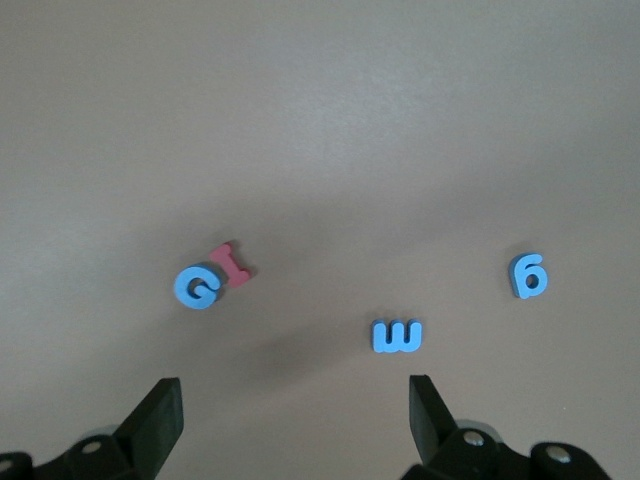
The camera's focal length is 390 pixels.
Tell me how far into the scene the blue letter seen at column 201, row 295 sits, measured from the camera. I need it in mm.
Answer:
279
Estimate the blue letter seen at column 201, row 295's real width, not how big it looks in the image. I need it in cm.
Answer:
3.3
